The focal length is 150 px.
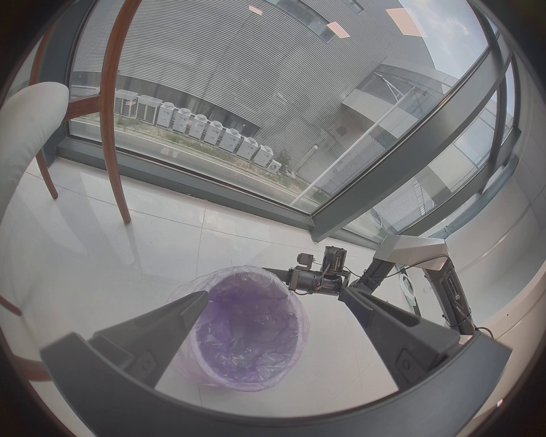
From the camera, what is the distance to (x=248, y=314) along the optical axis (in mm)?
342

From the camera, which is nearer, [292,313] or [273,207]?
[292,313]

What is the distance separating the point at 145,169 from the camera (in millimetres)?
425

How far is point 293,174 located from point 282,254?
37.3 cm

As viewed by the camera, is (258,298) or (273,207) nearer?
(258,298)

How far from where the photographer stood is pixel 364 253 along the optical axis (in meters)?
1.32

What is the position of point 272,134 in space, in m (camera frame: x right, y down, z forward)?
(-0.003, -0.313, 0.501)

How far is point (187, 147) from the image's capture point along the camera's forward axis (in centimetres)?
47.6

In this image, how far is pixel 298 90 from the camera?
0.38m

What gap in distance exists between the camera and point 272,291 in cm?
30.1

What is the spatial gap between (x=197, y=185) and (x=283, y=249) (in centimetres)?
47.6

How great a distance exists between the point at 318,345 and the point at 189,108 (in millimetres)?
1030

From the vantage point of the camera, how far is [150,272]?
33.0cm

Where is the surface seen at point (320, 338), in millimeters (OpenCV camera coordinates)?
(208, 525, 520)

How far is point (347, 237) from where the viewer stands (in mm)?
1144

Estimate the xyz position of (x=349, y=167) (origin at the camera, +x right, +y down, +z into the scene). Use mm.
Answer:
(374, -252, 652)

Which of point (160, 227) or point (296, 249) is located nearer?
point (160, 227)

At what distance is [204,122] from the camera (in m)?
0.42

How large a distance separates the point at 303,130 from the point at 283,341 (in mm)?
646

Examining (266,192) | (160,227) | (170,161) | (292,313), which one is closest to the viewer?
(292,313)

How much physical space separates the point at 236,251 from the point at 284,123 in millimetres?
505

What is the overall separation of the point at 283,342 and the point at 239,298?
0.14 metres

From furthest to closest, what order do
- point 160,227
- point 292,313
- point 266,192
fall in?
point 266,192 → point 160,227 → point 292,313
